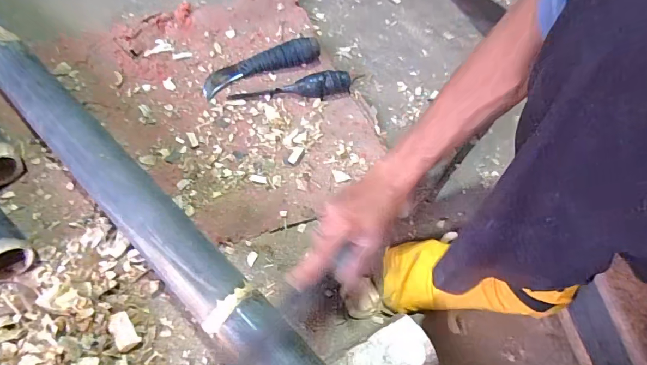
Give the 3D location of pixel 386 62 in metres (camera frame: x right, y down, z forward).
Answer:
(0.112, -0.212, 0.696)

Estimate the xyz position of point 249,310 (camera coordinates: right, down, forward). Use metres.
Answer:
(-0.073, 0.127, 0.380)

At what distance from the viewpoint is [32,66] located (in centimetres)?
54.4

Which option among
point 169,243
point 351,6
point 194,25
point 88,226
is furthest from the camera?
point 351,6

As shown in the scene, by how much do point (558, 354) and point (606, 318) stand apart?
0.263ft

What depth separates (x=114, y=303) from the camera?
0.461 m

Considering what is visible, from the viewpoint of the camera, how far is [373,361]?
415mm

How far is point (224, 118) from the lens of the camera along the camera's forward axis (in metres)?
0.604

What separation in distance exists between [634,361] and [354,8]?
0.675m

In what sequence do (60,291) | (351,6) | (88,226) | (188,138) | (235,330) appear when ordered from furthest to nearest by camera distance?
(351,6) > (188,138) > (88,226) > (60,291) > (235,330)

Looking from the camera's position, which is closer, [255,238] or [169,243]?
[169,243]

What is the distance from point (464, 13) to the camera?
75.3cm

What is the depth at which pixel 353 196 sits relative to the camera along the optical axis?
1.426ft

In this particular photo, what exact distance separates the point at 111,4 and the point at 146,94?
0.821ft

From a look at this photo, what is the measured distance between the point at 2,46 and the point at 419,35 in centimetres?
66.8

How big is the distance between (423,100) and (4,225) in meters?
0.620

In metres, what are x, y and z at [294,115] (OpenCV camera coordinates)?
(-0.046, -0.106, 0.623)

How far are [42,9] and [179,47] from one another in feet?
0.909

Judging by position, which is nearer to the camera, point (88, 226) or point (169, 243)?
point (169, 243)

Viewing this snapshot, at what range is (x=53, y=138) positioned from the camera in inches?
18.73

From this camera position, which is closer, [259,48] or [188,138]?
[188,138]

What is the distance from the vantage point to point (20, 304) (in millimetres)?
444

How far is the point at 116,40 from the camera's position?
0.663 metres
